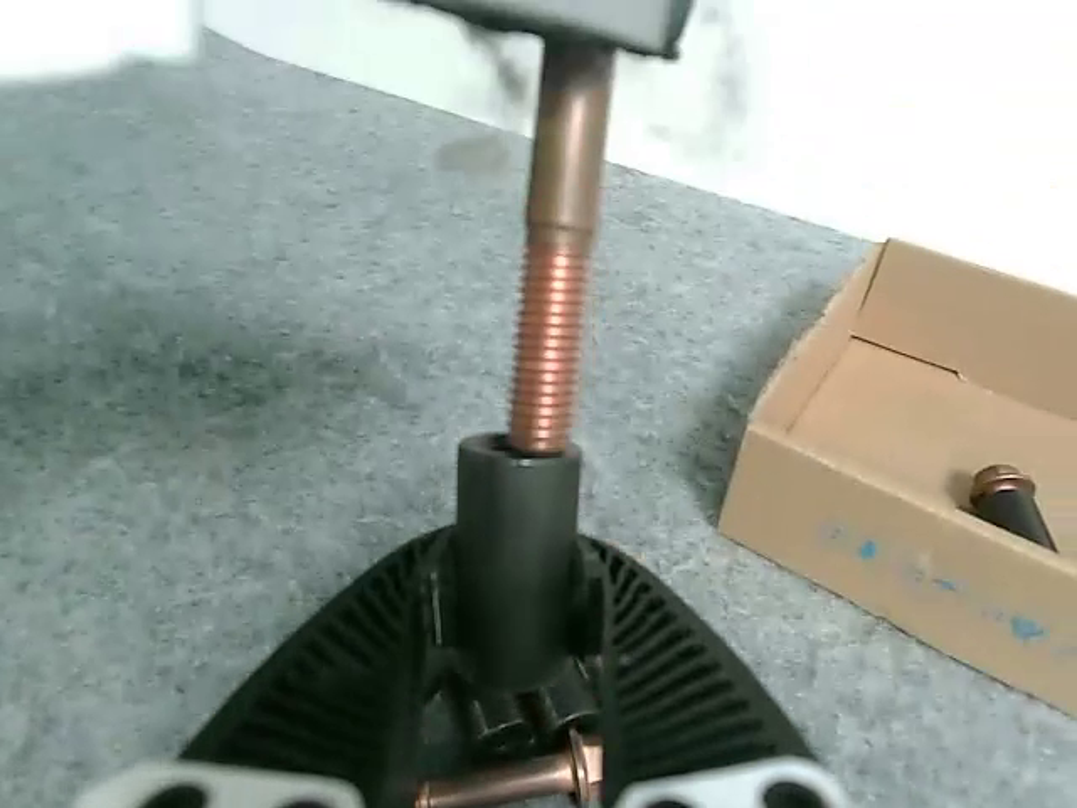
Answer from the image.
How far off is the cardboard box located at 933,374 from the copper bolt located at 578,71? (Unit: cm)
I'd say 27.8 centimeters.
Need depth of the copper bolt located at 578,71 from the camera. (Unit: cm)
The depth is 11.0 centimeters.
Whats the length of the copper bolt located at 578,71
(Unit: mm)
Estimated 60 millimeters.
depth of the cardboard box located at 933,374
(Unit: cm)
33.4 centimeters or so.
